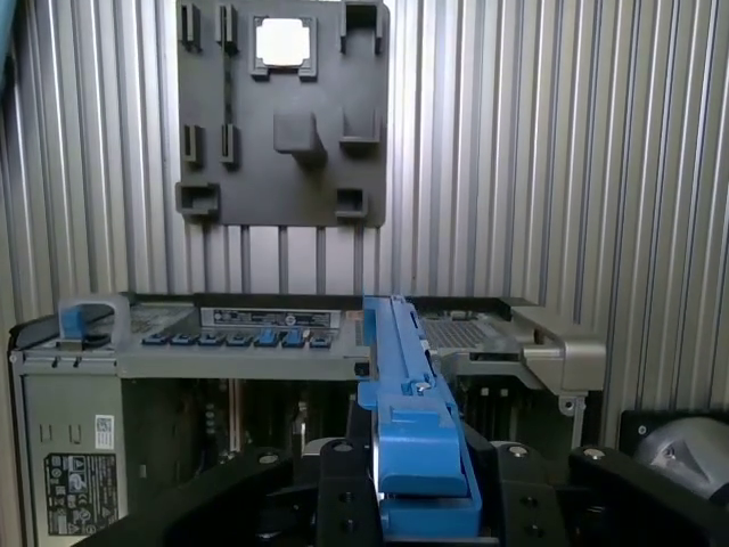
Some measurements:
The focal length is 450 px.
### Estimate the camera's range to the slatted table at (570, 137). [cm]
46.8 centimetres.

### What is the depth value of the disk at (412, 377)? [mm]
151 millimetres.

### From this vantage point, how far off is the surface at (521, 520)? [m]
0.083 metres.

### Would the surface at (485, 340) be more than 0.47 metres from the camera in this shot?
No.

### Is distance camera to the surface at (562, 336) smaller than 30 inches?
Yes.

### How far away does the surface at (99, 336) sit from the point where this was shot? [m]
0.333 metres.

